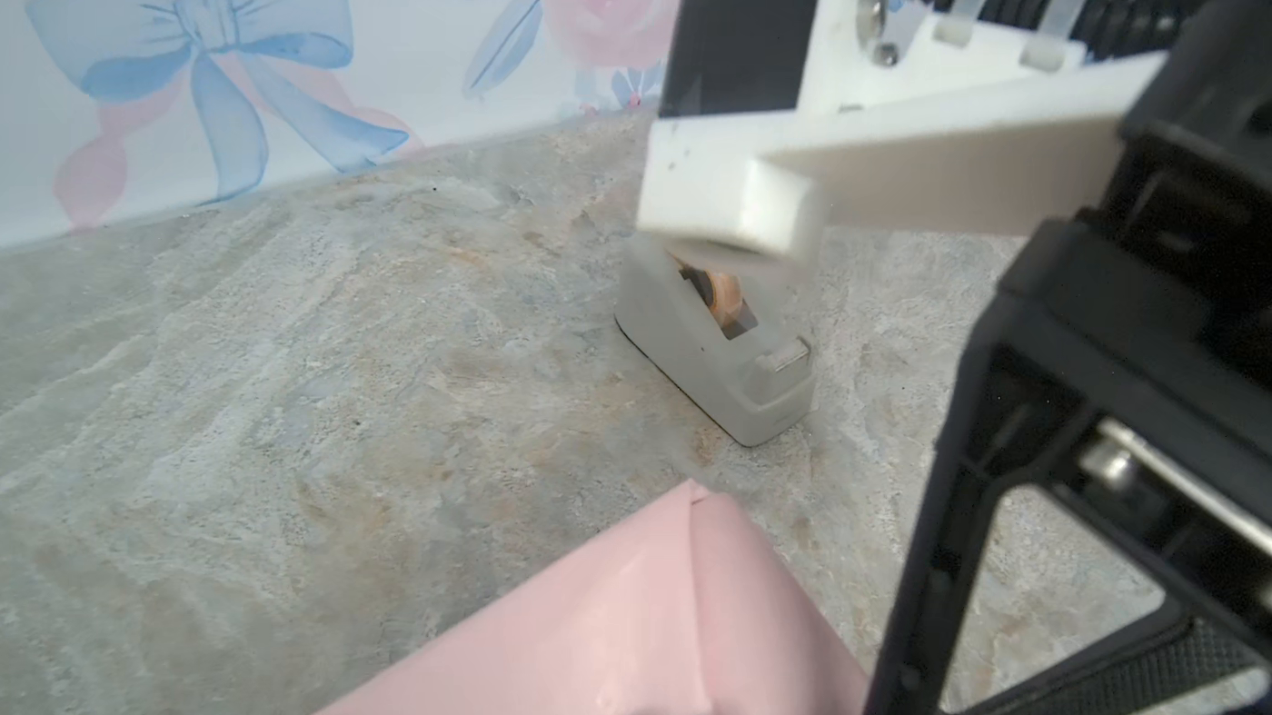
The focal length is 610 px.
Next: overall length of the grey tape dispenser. approximately 4.7 inches
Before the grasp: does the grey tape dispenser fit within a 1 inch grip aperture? no
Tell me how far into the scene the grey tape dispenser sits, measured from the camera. approximately 11.8 inches
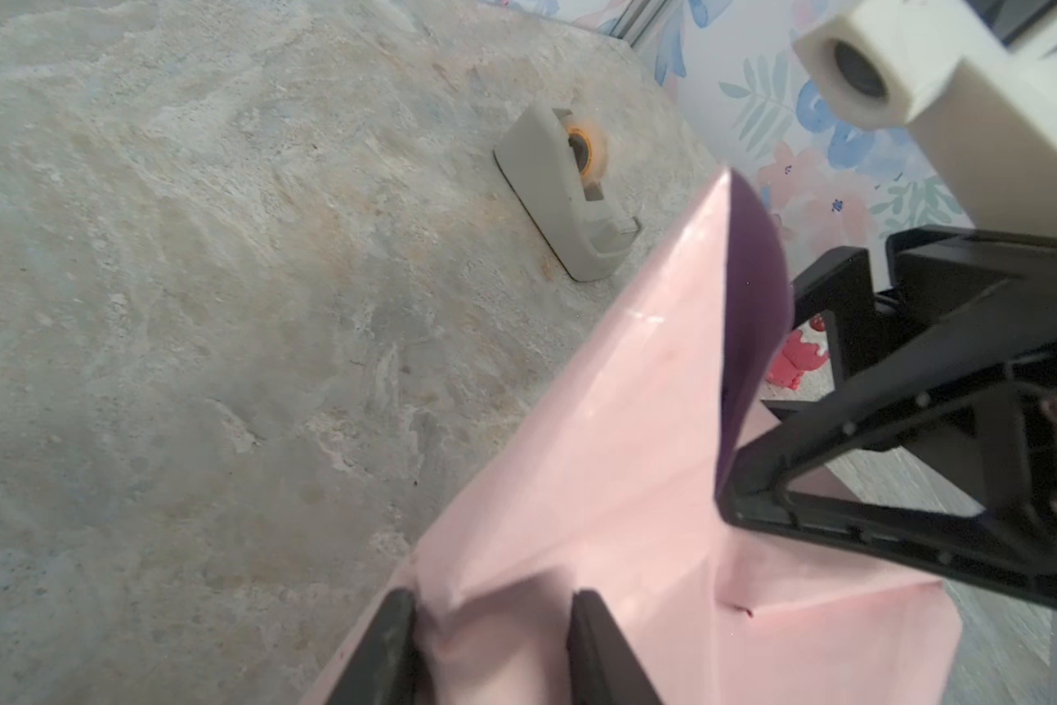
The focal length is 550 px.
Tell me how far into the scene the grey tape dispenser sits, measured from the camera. approximately 14.4 inches
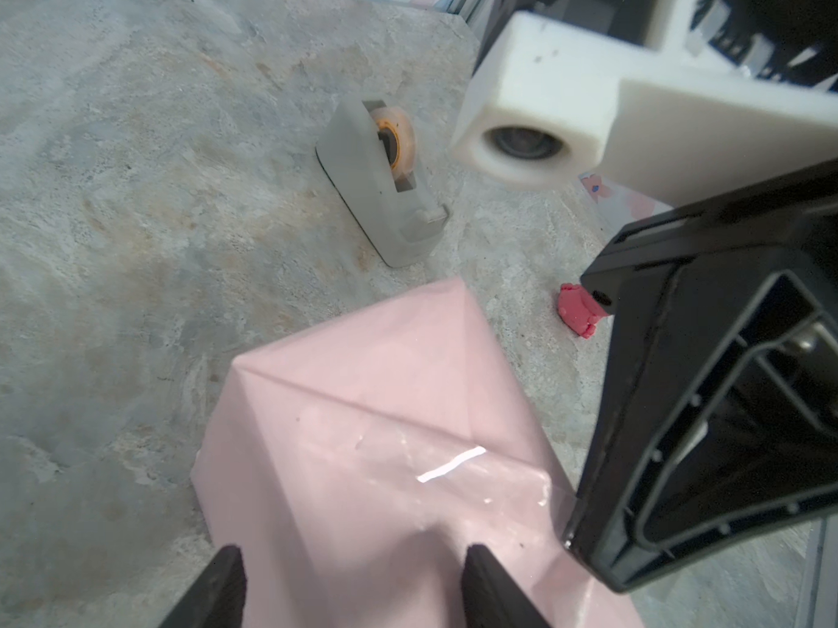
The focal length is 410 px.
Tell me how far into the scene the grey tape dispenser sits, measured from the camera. approximately 11.5 inches
